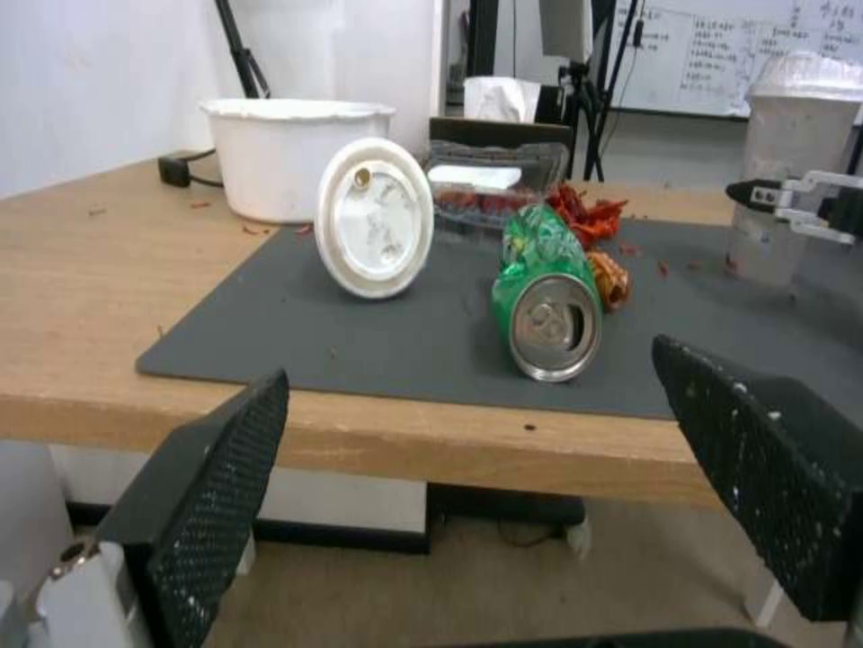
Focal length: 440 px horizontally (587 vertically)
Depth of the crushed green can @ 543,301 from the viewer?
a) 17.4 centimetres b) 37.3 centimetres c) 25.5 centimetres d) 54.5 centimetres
c) 25.5 centimetres
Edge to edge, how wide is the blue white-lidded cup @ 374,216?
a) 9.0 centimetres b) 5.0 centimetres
a) 9.0 centimetres
